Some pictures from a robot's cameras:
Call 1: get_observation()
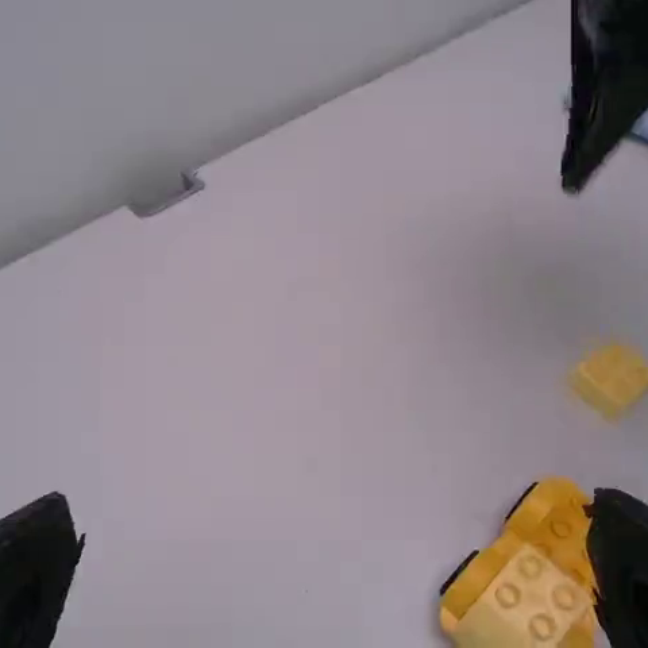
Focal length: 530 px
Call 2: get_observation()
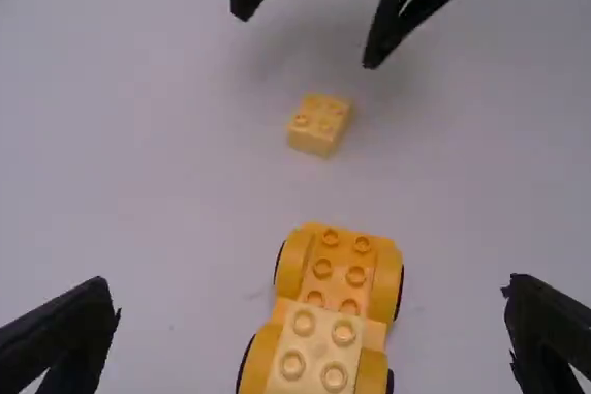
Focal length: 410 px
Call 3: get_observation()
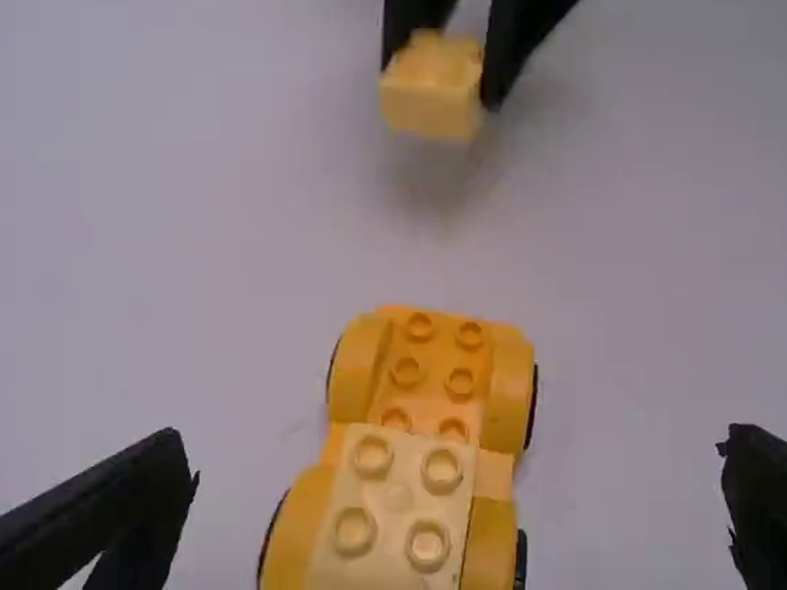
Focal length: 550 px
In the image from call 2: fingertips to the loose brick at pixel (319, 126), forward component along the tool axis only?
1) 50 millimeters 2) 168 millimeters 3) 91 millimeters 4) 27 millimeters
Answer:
2) 168 millimeters
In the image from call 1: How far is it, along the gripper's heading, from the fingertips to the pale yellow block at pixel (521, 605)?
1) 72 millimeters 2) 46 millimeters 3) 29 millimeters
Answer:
1) 72 millimeters
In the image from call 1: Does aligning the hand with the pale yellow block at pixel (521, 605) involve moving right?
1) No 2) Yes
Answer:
2) Yes
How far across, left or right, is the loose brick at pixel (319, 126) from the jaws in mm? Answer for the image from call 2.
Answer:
7 millimeters to the right.
